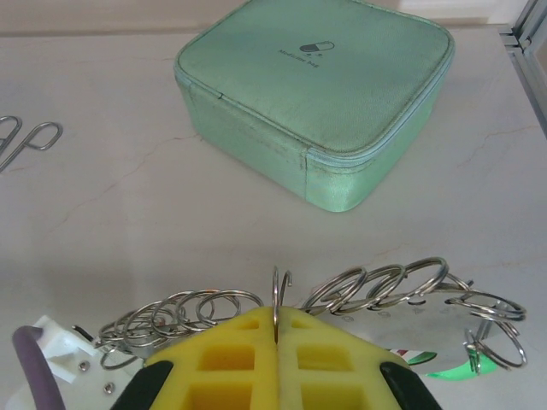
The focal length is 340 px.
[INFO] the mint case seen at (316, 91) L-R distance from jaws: right: 4.0 centimeters
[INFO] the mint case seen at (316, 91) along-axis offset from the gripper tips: 27.3 centimeters
